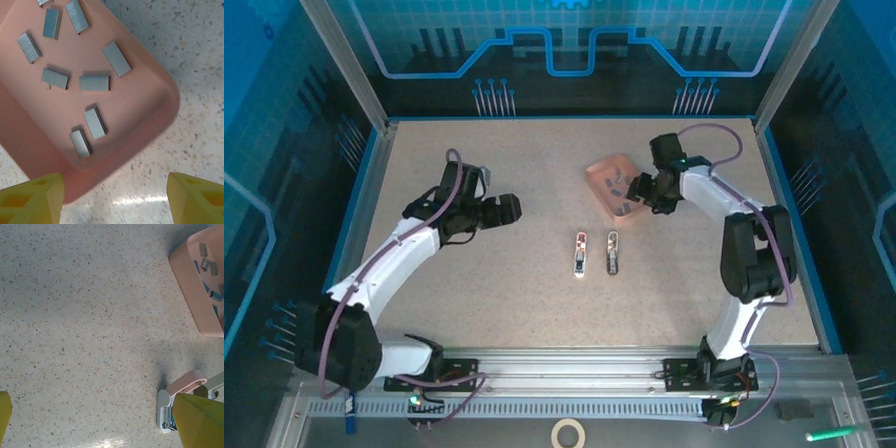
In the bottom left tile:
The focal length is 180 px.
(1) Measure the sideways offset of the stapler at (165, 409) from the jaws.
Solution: 11.3 centimeters to the right
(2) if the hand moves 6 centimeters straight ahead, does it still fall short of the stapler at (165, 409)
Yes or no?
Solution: Yes
